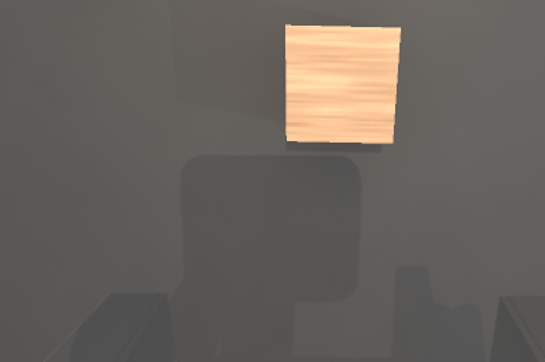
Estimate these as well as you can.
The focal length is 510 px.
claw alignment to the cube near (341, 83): Right: 0.1 inches, up: 1.3 inches.
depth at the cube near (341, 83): 6.6 inches.
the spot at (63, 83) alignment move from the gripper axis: Left: 4.2 inches, up: 1.1 inches.
